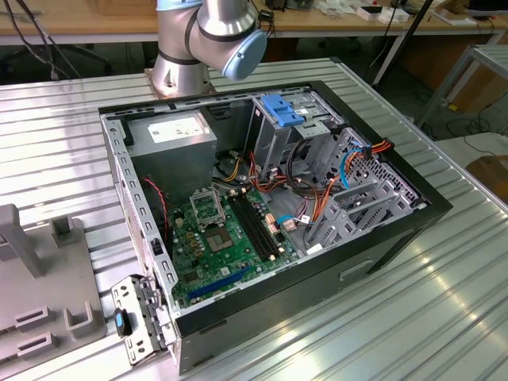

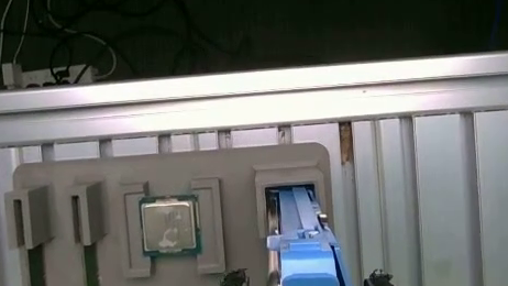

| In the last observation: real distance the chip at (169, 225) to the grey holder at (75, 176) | 7 cm |
